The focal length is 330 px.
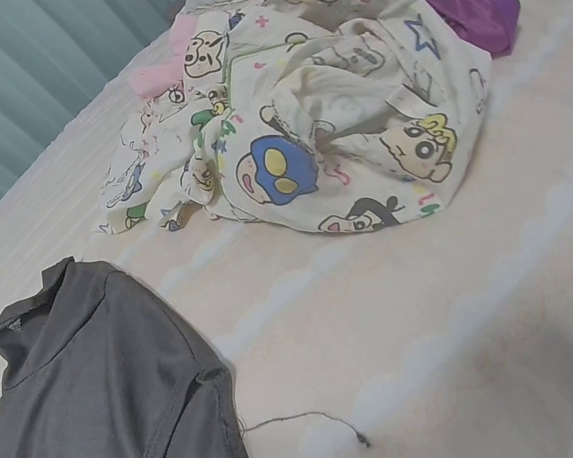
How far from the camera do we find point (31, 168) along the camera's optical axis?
83.6cm

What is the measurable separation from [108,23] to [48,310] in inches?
55.01

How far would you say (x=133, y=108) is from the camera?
59.2cm

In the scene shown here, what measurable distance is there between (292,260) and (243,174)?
0.191ft

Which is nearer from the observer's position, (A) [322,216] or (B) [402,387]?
(B) [402,387]

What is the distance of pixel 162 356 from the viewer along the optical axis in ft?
0.589

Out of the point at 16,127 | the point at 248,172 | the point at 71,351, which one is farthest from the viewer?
the point at 16,127

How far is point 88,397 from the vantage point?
0.177 m

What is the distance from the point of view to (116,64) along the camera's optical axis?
4.098 feet

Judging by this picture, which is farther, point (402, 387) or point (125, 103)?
point (125, 103)

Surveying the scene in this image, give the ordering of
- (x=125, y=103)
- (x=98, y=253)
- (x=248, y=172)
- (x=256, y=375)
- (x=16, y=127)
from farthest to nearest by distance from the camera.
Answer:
(x=16, y=127), (x=125, y=103), (x=98, y=253), (x=248, y=172), (x=256, y=375)

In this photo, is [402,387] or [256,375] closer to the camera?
[402,387]

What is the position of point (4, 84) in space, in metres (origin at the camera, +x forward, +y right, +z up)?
(0.979, -1.049, 0.674)

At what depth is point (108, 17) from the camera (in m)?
1.149

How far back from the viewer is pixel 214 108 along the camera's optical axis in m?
0.239

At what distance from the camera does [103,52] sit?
3.927ft

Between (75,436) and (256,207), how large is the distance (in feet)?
0.637

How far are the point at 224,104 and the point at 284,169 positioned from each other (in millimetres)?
88

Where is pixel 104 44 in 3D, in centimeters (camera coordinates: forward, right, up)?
(118.6, -67.8, 82.2)

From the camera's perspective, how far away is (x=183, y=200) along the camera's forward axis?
0.849ft

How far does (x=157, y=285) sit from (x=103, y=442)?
0.123m

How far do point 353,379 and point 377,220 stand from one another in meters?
0.087

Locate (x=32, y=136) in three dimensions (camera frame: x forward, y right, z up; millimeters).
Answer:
(1128, -1031, 465)
